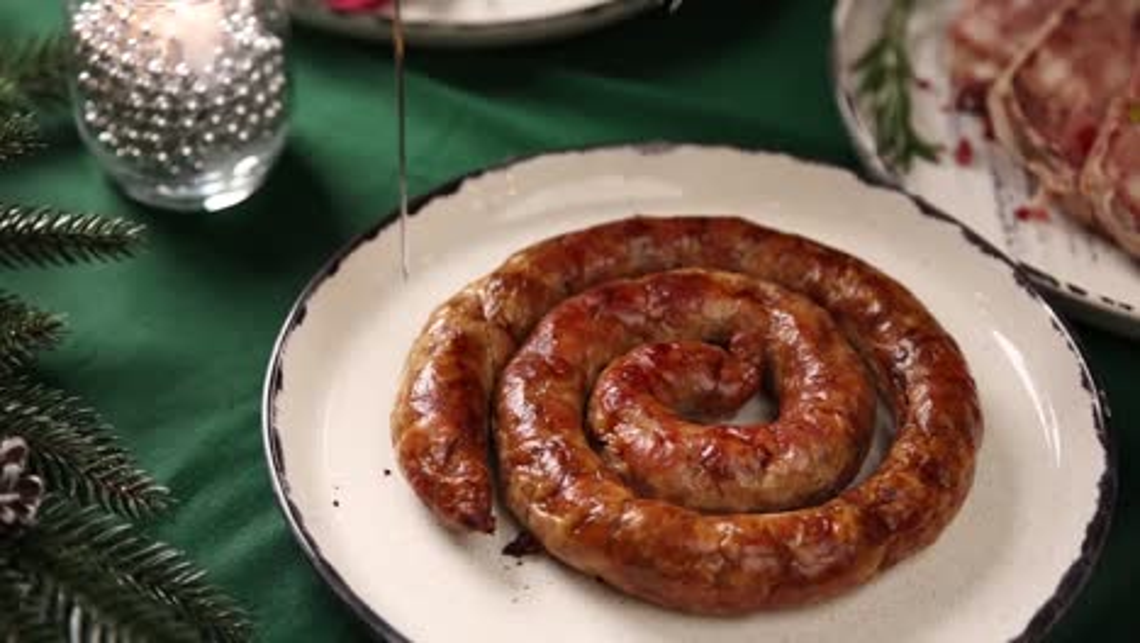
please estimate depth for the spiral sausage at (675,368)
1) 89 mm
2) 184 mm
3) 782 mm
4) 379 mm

3)

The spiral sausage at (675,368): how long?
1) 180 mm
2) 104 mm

1)

